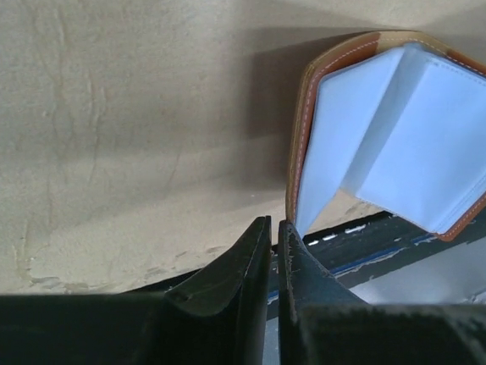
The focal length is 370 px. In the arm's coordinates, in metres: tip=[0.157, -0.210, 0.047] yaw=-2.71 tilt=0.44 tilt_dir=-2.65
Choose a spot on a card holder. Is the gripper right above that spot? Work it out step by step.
Card holder: pixel (422, 127)
Where the gripper would land: (240, 157)
Gap right in the image ≈ 0.075 m
Gap up in the image ≈ 0.019 m
Image right, in the arm's axes = (cos(yaw), sin(yaw)) = (cos(-2.71), sin(-2.71)) = (-0.908, -0.418)
Image up, in the arm's axes = (-sin(yaw), cos(yaw)) = (0.418, -0.908)
Move = gap right × image right + gap up × image up = 0.075 × (-0.908, -0.418) + 0.019 × (0.418, -0.908) = (-0.060, -0.049) m
New position = tip + move = (0.157, -0.210) + (-0.060, -0.049) = (0.097, -0.259) m
Distance to move = √((-0.060)² + (-0.049)²) = 0.077 m
Lined up (within 0.02 m)? 0.077 ≥ 0.02, so no
